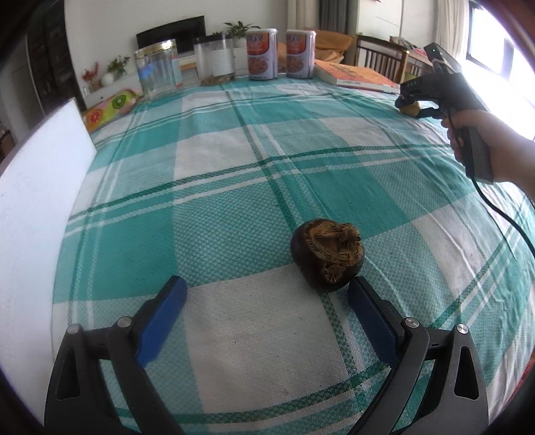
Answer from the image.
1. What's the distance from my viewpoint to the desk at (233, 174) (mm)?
171
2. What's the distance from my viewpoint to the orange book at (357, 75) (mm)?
356
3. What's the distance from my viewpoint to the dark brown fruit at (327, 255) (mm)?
98
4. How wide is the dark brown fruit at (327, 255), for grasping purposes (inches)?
1.5
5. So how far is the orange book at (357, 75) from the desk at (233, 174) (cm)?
42.7
